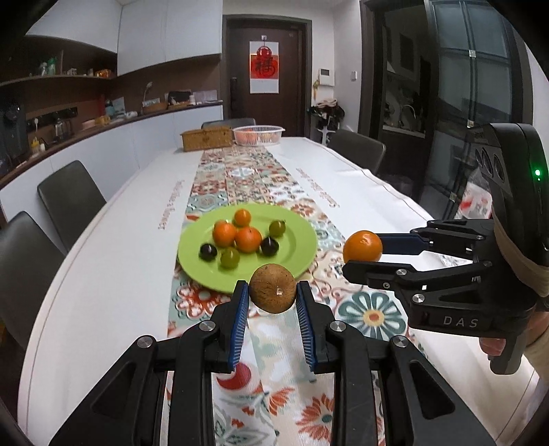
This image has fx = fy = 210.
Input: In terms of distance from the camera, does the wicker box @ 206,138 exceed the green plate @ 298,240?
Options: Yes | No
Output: Yes
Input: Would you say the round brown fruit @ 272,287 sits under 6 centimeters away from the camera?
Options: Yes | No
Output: No
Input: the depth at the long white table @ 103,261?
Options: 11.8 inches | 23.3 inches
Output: 11.8 inches
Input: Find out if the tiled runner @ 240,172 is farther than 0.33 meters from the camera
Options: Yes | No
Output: Yes
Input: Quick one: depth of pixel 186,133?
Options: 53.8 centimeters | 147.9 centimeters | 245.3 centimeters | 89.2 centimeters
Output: 89.2 centimeters
